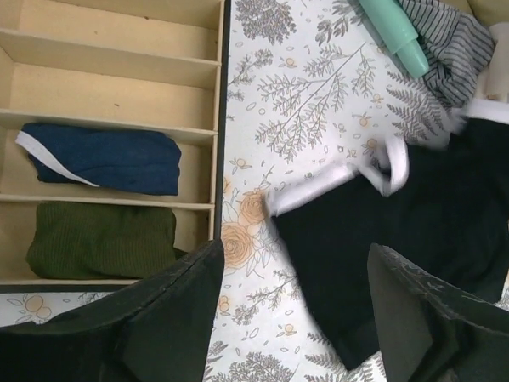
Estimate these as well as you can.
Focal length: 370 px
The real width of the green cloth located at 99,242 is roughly 51 mm.
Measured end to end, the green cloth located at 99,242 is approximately 90 mm.
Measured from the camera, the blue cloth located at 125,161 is 263 mm away.
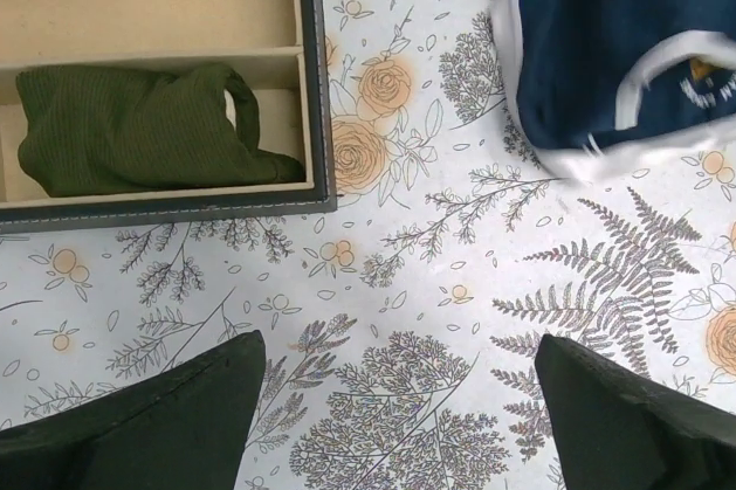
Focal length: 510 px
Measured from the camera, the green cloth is 203 mm away.
